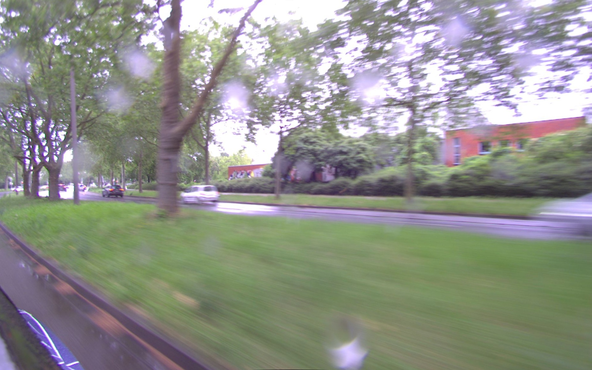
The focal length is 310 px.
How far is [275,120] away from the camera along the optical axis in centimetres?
2485

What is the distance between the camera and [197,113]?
9102 mm

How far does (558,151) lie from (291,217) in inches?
869

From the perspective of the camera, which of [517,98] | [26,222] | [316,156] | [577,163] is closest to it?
[26,222]

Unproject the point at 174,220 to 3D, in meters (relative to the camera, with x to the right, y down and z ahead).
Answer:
(-3.00, 0.91, 7.90)

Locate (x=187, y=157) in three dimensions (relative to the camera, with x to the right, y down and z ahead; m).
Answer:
(-20.54, -5.11, 60.80)

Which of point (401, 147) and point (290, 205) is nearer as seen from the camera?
point (290, 205)

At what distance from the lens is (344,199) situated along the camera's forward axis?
63.4 ft

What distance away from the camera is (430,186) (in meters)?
22.3

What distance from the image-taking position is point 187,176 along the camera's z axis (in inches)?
2402

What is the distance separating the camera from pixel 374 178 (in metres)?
25.9

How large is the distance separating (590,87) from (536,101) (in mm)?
2203

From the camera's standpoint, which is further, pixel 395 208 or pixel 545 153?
pixel 545 153

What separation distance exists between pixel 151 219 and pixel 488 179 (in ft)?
67.6

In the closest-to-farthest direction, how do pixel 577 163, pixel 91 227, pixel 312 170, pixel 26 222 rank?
pixel 91 227 < pixel 26 222 < pixel 577 163 < pixel 312 170

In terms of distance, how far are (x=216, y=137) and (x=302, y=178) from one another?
36.9 ft

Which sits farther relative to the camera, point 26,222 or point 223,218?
point 26,222

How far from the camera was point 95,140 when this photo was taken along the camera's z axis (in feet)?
147

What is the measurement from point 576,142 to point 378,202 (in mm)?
14934

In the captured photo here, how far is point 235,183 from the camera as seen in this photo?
39.7m

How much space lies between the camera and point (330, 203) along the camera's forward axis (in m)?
18.9

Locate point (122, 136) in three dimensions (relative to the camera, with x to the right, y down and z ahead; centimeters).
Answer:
(-1957, -536, 3568)

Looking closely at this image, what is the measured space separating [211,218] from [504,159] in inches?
857
